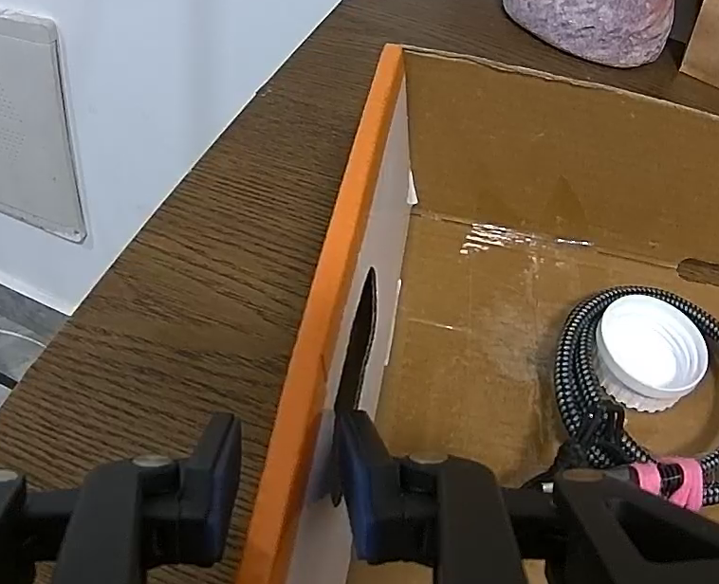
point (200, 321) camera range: 23 centimeters
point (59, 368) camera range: 21 centimeters
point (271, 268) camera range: 25 centimeters
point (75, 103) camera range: 72 centimeters
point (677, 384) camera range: 22 centimeters
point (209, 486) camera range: 10 centimeters
